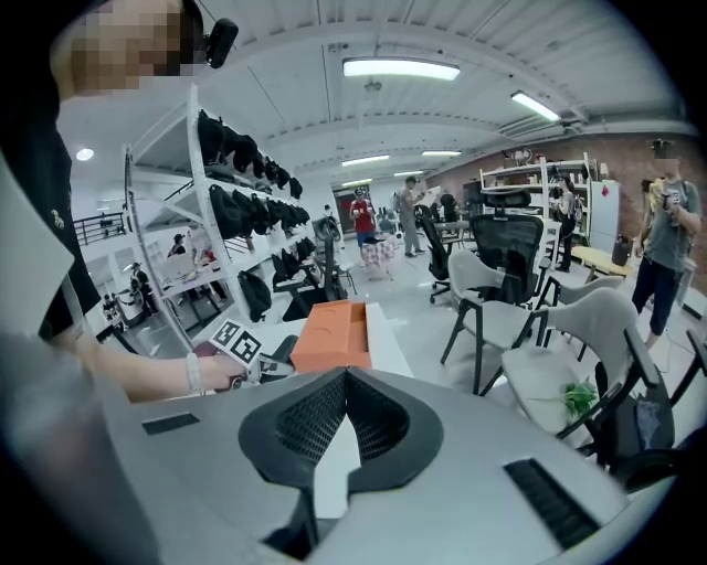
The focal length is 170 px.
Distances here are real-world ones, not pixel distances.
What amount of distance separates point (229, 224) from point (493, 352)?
1914 millimetres

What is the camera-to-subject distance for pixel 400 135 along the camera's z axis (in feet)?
9.700

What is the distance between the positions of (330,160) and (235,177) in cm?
393.4

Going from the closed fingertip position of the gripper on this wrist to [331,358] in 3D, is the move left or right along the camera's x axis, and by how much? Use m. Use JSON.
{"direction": "left", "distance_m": 0.041}

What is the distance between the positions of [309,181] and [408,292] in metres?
4.415

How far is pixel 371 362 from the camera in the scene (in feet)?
1.330

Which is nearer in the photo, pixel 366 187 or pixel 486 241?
pixel 486 241

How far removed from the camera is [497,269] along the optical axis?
3.298 feet

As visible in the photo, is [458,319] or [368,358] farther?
[458,319]

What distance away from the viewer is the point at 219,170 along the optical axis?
2.572ft

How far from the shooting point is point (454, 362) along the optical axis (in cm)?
111.5

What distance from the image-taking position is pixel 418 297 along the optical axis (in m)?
2.061

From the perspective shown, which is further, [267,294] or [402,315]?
[402,315]

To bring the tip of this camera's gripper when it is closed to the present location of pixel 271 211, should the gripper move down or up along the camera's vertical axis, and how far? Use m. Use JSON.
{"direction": "up", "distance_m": 0.579}

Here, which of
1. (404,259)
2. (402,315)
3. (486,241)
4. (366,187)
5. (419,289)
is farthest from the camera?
(366,187)

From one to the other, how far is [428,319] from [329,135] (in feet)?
11.956

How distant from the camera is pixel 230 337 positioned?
0.279 metres

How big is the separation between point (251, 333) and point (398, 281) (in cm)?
244.0

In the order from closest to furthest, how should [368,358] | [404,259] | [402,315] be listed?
[368,358] → [402,315] → [404,259]

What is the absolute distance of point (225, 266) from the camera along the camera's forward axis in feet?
2.075

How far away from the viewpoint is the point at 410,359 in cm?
126.6

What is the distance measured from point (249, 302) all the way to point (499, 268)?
1606 mm

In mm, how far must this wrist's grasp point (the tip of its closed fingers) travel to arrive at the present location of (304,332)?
388

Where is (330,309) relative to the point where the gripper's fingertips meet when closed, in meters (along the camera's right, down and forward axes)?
(-0.066, 0.037, 0.456)

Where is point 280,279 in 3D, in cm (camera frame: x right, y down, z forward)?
(-50.9, -2.5, 112.3)

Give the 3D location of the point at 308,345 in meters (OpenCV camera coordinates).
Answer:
(-0.110, 0.159, 0.400)

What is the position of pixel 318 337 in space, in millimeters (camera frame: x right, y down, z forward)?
(-90, 145, 433)
